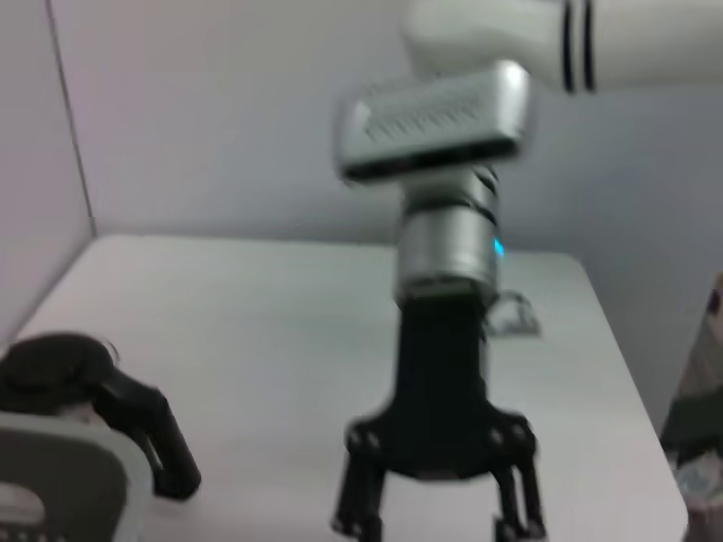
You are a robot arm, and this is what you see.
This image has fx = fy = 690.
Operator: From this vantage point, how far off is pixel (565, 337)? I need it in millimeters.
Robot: Approx. 696 mm.
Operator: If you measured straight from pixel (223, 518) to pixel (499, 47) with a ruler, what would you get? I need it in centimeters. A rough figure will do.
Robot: Approx. 38 cm.
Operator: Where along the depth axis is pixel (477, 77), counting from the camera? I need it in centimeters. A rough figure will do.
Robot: Approx. 30 cm.
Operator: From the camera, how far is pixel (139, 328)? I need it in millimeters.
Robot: Approx. 694 mm.
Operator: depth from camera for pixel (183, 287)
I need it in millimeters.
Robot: Approx. 760 mm.
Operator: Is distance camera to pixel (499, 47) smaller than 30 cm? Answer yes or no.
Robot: No.
